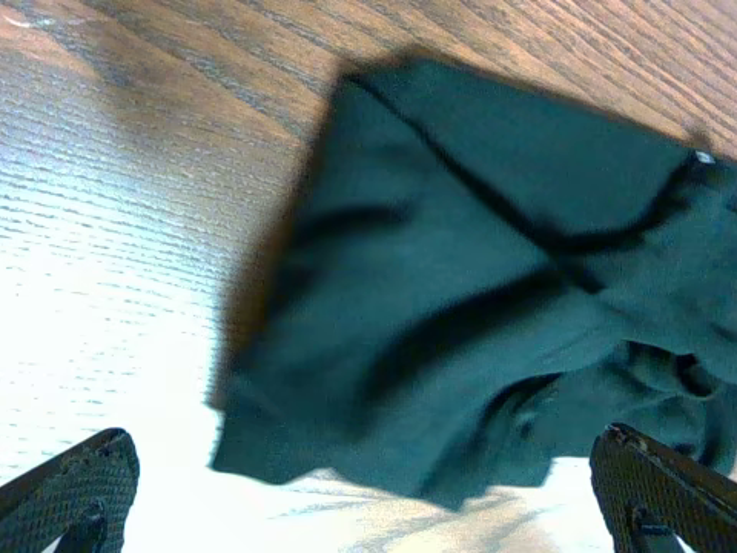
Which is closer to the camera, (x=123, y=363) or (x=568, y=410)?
(x=123, y=363)

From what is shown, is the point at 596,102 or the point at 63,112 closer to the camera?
the point at 63,112

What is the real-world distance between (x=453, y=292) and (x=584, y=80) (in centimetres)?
12.2

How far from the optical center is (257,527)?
26.5 cm

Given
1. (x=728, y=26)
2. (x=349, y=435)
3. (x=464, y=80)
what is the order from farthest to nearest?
(x=728, y=26), (x=349, y=435), (x=464, y=80)

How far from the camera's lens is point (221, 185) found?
0.198 meters

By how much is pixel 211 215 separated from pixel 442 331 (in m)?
0.121

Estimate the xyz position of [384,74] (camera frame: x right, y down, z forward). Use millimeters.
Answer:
(7, -84, 207)

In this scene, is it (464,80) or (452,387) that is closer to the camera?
(464,80)

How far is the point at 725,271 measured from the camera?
1.015 ft

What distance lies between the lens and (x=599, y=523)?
15.46 inches

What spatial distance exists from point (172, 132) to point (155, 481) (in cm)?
16.0

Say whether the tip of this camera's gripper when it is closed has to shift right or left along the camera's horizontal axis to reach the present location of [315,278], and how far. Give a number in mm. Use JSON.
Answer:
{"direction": "left", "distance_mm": 22}

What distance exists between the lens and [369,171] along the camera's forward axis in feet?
0.713

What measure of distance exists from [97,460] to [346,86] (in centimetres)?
16.5

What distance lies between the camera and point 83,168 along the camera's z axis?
178 millimetres

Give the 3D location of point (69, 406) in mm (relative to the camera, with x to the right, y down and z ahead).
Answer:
(-125, 54, 205)

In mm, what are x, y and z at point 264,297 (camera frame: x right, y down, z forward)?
(-46, 9, 221)

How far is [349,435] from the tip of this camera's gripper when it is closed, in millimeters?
151

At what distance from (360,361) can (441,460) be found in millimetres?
83

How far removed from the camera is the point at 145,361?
21.1 cm

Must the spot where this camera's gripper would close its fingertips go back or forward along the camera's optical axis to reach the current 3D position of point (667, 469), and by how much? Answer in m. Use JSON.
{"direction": "back", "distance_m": 0.021}

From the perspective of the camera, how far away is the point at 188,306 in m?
0.209

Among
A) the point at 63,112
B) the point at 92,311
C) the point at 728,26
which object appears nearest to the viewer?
the point at 63,112

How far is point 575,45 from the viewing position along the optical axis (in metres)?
0.235

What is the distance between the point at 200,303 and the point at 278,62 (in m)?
0.102

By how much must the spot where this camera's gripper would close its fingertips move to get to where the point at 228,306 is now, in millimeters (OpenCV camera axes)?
(-60, -21, 121)
